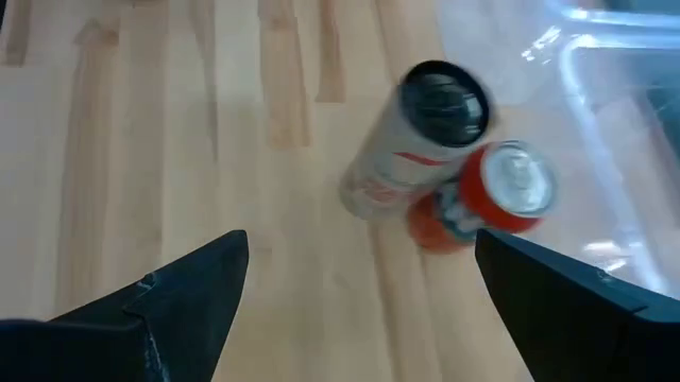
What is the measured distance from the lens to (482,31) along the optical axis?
1.401 feet

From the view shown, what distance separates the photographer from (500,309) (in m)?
0.096

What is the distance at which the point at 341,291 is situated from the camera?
0.295 m

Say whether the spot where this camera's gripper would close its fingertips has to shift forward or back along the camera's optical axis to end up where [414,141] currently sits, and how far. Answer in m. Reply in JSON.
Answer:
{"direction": "forward", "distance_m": 0.074}

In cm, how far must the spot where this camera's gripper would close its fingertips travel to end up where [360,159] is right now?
15.3

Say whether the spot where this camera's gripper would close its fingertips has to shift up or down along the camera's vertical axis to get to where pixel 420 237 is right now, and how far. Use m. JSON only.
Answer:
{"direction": "down", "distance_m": 0.023}

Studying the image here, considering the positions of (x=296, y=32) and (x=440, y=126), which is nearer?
(x=440, y=126)

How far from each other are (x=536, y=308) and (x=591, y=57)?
0.510m

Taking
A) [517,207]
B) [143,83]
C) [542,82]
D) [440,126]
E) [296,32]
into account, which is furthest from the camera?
[542,82]

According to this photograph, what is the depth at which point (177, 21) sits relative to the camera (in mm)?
351

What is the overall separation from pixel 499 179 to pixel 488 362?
0.180m

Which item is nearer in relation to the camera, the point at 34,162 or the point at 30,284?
the point at 30,284

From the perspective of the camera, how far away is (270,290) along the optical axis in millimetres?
285

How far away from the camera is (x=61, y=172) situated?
0.283m

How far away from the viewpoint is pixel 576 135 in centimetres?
40.2

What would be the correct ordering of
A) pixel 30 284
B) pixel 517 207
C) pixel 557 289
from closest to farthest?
1. pixel 557 289
2. pixel 517 207
3. pixel 30 284

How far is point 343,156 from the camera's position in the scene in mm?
337

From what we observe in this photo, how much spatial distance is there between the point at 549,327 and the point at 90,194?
0.326 metres

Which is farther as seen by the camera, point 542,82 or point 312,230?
point 542,82

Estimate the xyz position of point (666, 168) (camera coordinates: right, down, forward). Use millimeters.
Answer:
(399, -26, 412)

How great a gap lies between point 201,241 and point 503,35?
1.400 ft

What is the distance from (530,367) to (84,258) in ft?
1.003

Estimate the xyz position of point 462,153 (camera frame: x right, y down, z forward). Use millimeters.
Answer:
(68, -20, 186)

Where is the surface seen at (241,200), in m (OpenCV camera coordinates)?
(-0.084, 0.009, 0.304)

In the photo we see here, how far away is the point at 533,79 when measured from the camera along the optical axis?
1.371 ft

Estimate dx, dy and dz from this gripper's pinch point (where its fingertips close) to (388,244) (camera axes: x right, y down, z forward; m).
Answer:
(0.037, 0.032, 0.208)

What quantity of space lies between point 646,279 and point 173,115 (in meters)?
0.505
